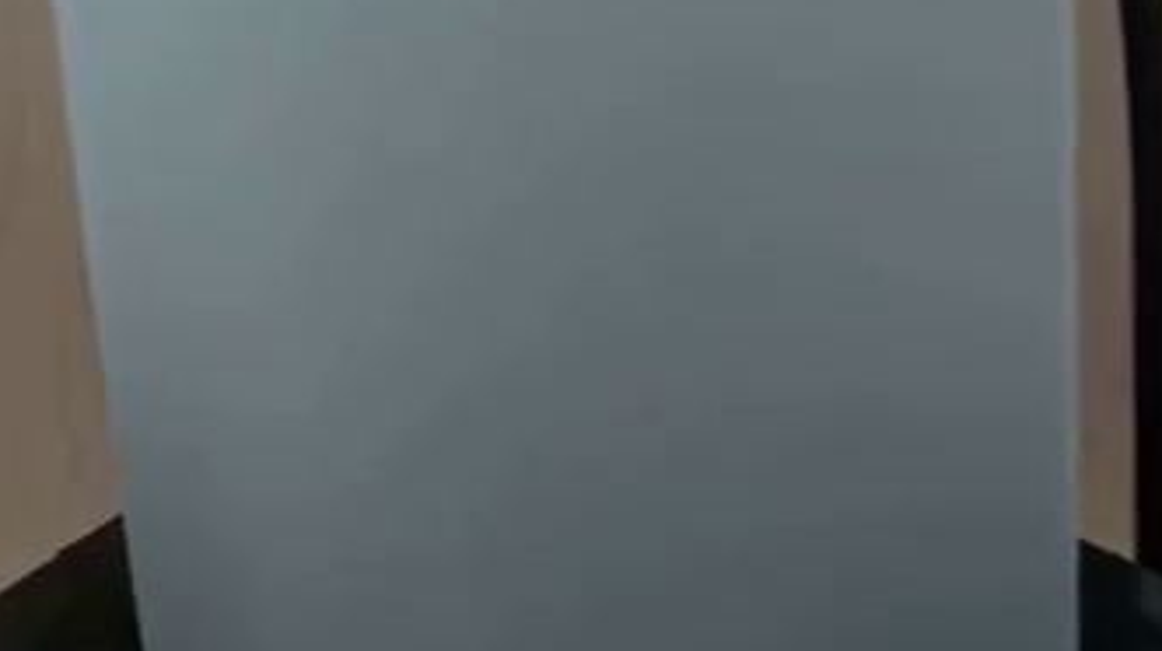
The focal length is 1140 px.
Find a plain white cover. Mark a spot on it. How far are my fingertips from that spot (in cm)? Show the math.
Where the fingertips would meet: at (558, 471), depth ≈ 10.9 cm
Plain white cover: at (547, 239), depth ≈ 6.4 cm
Forward = object depth − fingertip depth = 6.4 − 10.9 = -4.5 cm
Right of the fingertips ≈ -0.5 cm
Down from the fingertips ≈ -2.1 cm
Straight-line distance = √(forward² + right² + down²) = √((-4.5)² + (-0.5)² + (-2.1)²) = 5.0 cm
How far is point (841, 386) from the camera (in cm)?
6.4
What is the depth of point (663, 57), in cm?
6.2
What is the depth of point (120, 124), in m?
0.064
